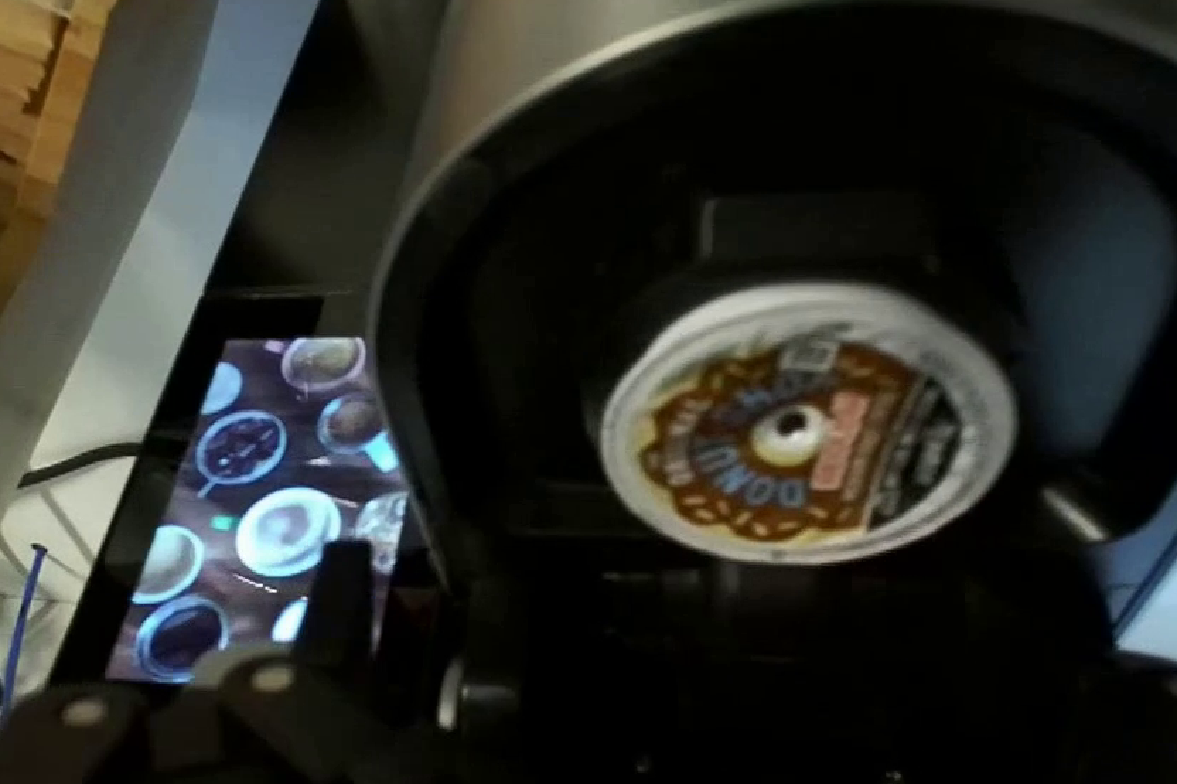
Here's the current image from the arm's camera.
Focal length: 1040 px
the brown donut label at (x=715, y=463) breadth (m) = 0.04
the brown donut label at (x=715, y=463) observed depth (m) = 0.14
